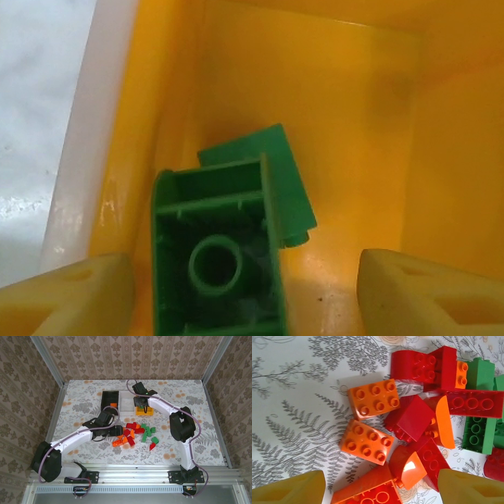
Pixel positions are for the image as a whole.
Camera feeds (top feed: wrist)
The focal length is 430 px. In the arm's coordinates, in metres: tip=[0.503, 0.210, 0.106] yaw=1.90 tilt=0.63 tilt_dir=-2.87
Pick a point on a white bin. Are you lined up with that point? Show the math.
White bin: pixel (0, 45)
Spot straight below the gripper: (234, 234)
Gap right in the image ~ -0.102 m
Gap up in the image ~ 0.081 m
Image right, in the arm's axes = (cos(yaw), sin(yaw)) = (cos(1.90), sin(1.90)) = (-0.323, 0.946)
Image up, in the arm's axes = (-sin(yaw), cos(yaw)) = (-0.946, -0.323)
Move = gap right * image right + gap up * image up = -0.102 * (-0.323, 0.946) + 0.081 * (-0.946, -0.323) = (-0.044, -0.123) m
New position = tip + move = (0.503, 0.210) + (-0.044, -0.123) = (0.459, 0.087) m
Length of the move = sqrt((-0.044)**2 + (-0.123)**2) = 0.131 m
Lined up (within 0.02 m)? 0.131 >= 0.02, so no
